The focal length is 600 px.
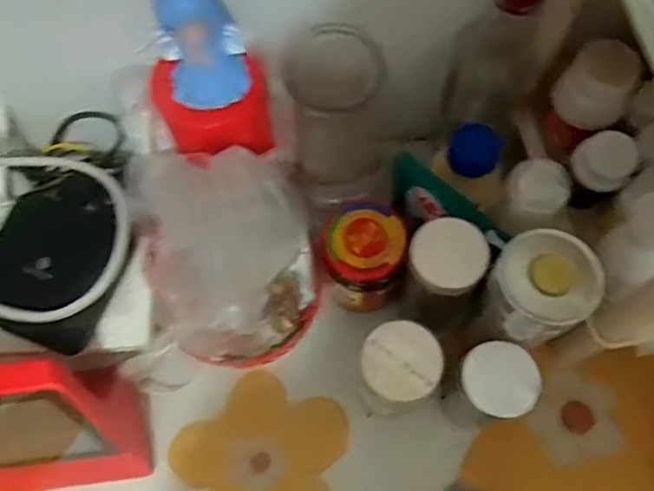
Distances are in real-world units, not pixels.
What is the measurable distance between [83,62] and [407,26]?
0.375m

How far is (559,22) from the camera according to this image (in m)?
0.455

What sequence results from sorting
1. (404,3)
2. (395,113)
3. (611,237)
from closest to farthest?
(611,237) → (404,3) → (395,113)

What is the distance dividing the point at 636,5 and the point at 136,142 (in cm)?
38.0

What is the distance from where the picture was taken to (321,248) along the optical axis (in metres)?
0.500

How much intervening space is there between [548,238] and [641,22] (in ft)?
0.479

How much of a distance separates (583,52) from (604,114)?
0.053 m

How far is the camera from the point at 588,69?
471 millimetres

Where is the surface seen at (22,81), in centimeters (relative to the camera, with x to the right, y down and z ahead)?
(-32.6, -17.6, 63.7)

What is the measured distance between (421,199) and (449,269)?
79 millimetres

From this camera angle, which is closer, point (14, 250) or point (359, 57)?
point (359, 57)

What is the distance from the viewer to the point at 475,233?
0.457 metres

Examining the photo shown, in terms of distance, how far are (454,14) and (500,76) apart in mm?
66

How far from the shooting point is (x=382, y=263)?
49.7 centimetres

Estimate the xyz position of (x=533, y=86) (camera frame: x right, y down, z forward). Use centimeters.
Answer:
(17.3, -13.3, 49.9)

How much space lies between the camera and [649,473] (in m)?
0.522

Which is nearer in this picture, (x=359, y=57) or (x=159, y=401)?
(x=359, y=57)

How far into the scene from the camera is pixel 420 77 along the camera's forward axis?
531 millimetres

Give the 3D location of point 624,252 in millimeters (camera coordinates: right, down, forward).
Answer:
(216, 5, 433)

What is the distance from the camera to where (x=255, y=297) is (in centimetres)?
42.1

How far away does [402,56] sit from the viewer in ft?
1.728

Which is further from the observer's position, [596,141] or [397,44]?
[397,44]

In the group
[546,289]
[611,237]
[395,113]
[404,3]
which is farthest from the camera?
[395,113]
